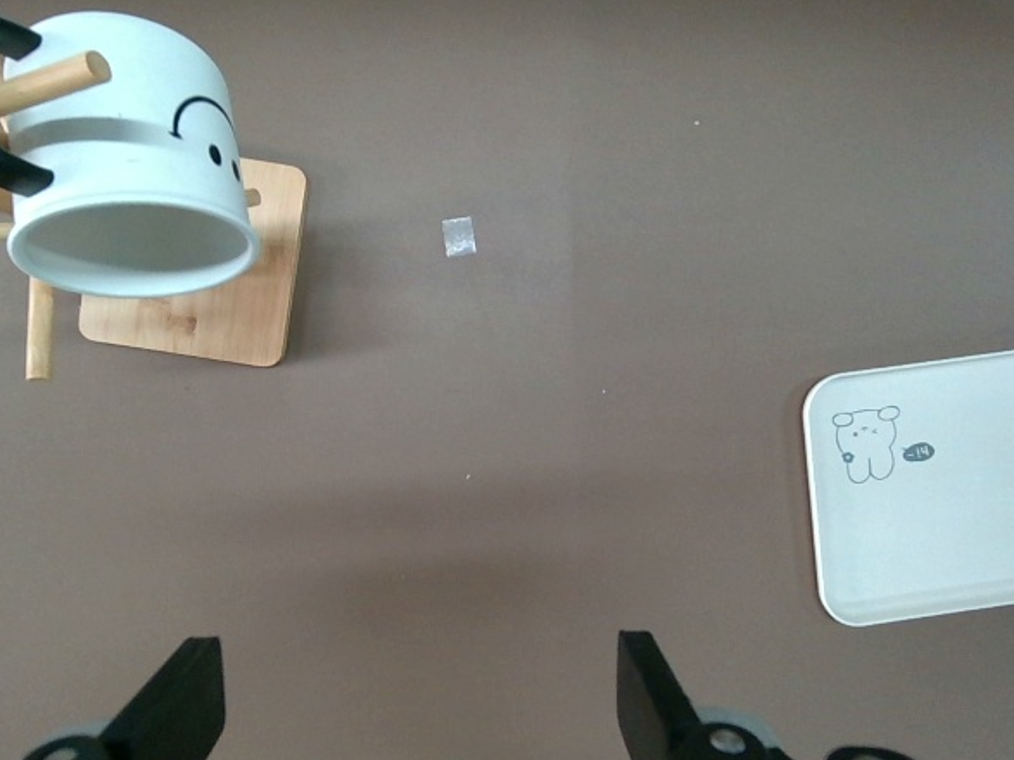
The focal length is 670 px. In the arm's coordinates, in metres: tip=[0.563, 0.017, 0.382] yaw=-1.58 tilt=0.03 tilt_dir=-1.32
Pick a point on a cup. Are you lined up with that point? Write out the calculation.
Cup: pixel (123, 166)
Spot straight below the gripper: (439, 434)
Offset right in the image: about -0.110 m
Offset up in the image: about 0.143 m
Image right, in the arm's axes = (cos(yaw), sin(yaw)) = (cos(-1.58), sin(-1.58)) = (-0.009, -1.000)
Image up, in the arm's axes = (-sin(yaw), cos(yaw)) = (1.000, -0.009)
Move = offset right * image right + offset up * image up = -0.110 * (-0.009, -1.000) + 0.143 * (1.000, -0.009) = (0.144, 0.109) m
New position = tip + move = (0.563, 0.017) + (0.144, 0.109) = (0.707, 0.126) m
Length of the move = sqrt(0.144^2 + 0.109^2) = 0.181 m
Lined up (within 0.02 m)? 0.181 >= 0.02, so no
